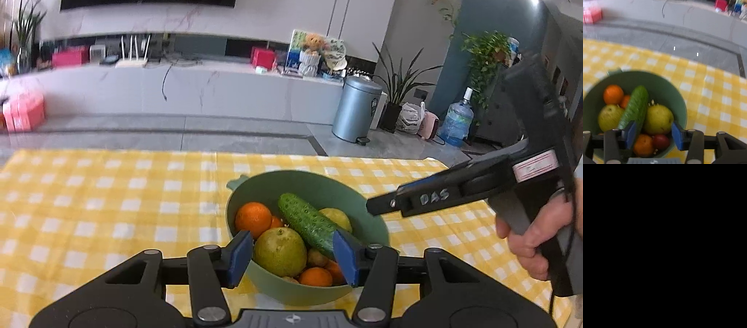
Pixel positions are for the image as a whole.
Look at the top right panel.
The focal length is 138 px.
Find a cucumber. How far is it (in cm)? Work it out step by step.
Location: (636, 109)
Edges: (626, 106), (646, 113)
Apparent size = sqrt((646 - 626)^2 + (113 - 106)^2) = 21 px
True size ≈ 3.7 cm
Depth = focal length * true size / apparent size = 138 * 3.7 / 21 = 24.3 cm
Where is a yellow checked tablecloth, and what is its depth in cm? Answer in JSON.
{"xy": [739, 107], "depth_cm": 32.9}
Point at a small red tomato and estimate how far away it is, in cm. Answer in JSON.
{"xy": [661, 141], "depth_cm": 22.9}
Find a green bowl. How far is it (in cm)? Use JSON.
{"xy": [586, 103], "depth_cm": 24.6}
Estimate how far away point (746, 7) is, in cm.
105.5
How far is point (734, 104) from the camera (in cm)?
33.5
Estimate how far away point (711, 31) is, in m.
1.339
